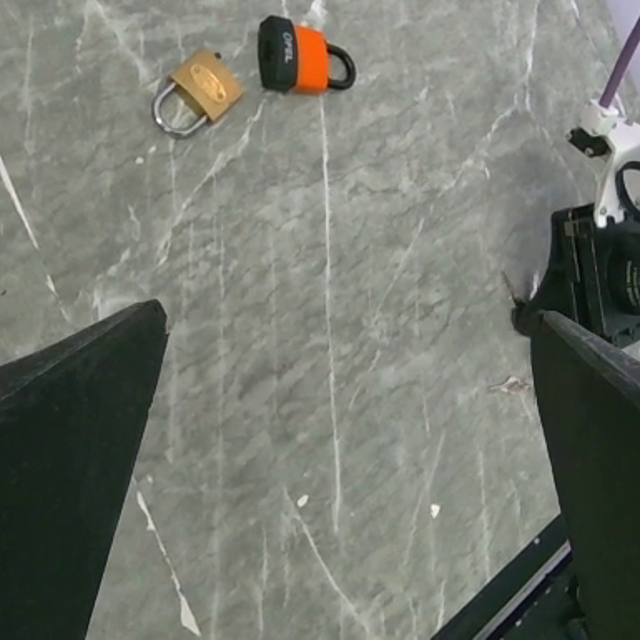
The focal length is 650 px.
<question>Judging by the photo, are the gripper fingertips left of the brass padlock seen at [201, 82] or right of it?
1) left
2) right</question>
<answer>2</answer>
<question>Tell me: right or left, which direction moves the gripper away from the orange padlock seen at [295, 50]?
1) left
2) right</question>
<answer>2</answer>
